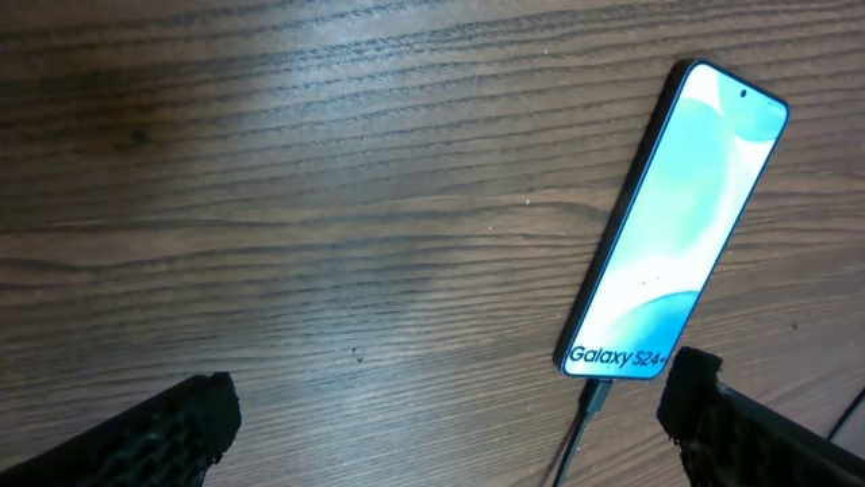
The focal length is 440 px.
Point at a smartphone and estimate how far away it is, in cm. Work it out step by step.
Pixel: (719, 119)
Edge pixels: (590, 375), (738, 78)
Span in the image = √((738 − 590)² + (375 − 78)²) = 332 px
Actual span ≈ 15.6 cm
Distance = focal length × actual span / span in the image = 440 × 15.6 / 332 = 20.7 cm
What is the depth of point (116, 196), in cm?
13.2
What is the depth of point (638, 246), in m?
0.208
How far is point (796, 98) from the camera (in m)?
0.221
